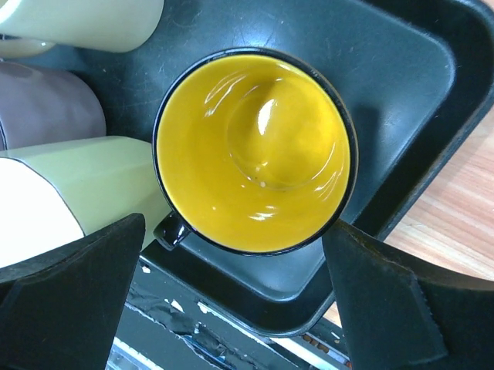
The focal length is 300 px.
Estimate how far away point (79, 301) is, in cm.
9.3
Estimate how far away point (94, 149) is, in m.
0.163
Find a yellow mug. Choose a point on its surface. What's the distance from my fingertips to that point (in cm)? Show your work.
Where the fingertips would meet: at (231, 222), depth ≈ 14.9 cm
Yellow mug: at (256, 153), depth ≈ 17.6 cm
Ahead = object depth − fingertip depth = 17.6 − 14.9 = 2.7 cm
Right of the fingertips ≈ 1.3 cm
Down from the fingertips ≈ -3.7 cm
Distance = √(ahead² + right² + down²) = √(2.7² + 1.3² + (-3.7)²) = 4.8 cm
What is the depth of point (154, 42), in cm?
21.0
